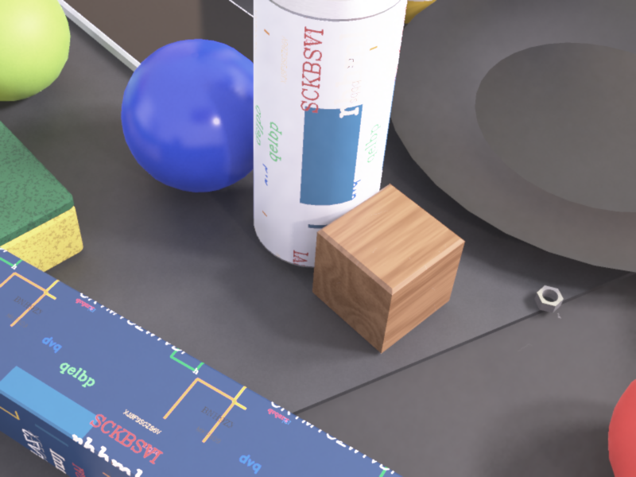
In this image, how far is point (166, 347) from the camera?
0.319 m

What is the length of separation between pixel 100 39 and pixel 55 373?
0.230 meters

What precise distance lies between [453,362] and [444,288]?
0.098 feet

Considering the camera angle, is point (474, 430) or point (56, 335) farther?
point (474, 430)

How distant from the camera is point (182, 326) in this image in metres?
0.369

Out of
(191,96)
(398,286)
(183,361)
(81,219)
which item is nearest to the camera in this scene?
(183,361)

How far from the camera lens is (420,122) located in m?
0.438

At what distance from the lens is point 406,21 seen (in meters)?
0.513

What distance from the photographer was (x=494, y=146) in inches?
17.47

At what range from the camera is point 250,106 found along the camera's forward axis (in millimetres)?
381

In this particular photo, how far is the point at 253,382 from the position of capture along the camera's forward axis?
1.160 ft

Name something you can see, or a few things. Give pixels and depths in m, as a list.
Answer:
- block (385, 266): 0.342 m
- ball (191, 115): 0.370 m

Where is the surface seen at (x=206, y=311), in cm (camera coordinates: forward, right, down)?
(37.5, -4.6, 3.0)

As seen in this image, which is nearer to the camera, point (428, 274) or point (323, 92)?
point (323, 92)

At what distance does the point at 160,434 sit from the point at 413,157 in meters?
0.183

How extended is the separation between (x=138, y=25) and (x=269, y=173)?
0.174 metres

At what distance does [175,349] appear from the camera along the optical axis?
319 mm

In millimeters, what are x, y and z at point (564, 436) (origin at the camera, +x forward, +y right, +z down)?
(348, 94, 75)
